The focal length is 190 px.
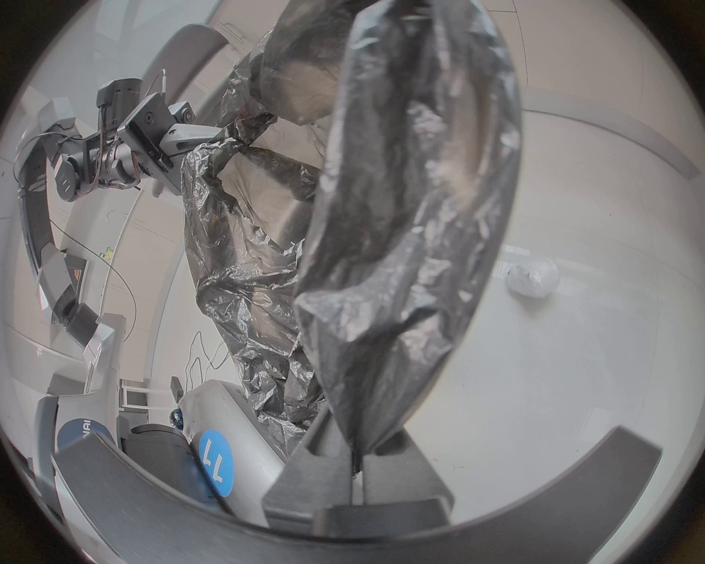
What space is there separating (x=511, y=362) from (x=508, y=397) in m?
0.058

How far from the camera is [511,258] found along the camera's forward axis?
28.8 centimetres

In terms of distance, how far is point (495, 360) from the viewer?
0.255m

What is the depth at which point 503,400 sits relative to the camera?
226mm

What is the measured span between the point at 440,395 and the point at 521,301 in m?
0.215

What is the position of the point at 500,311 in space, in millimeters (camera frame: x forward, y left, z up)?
(275, -255, -51)

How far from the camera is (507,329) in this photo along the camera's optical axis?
26.0cm

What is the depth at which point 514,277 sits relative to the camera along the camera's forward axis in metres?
0.254

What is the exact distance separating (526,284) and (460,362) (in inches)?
6.56

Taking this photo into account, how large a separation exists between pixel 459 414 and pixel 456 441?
0.166 feet

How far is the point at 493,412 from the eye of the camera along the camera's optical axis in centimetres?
22.7

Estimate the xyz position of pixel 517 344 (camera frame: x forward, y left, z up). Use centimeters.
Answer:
(24.4, -27.2, -10.3)

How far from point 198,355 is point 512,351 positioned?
126.0 cm

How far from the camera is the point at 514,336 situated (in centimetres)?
25.1

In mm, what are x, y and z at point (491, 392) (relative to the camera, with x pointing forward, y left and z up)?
(241, -228, -180)

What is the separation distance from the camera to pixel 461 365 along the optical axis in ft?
0.927

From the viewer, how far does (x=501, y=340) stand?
26.1cm
